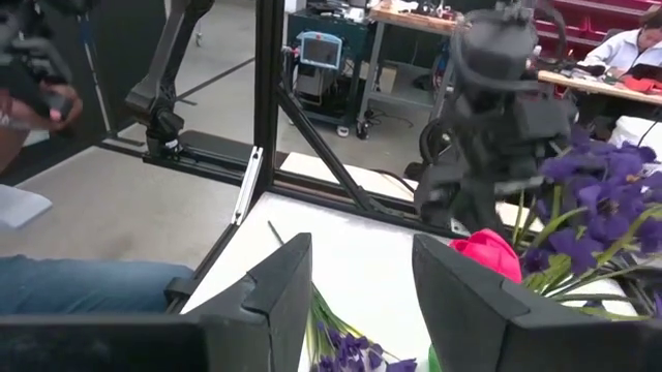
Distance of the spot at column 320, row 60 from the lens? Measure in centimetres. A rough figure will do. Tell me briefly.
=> Approximately 248cm.
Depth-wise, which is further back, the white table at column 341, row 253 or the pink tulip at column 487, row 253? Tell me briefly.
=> The white table, it's more distant.
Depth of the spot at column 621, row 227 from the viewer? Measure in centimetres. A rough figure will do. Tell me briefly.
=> I'd say 26cm.
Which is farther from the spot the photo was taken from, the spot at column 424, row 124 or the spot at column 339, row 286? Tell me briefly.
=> The spot at column 424, row 124 sits farther back.
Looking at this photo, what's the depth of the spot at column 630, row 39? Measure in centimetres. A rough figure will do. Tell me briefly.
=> Its depth is about 268cm.
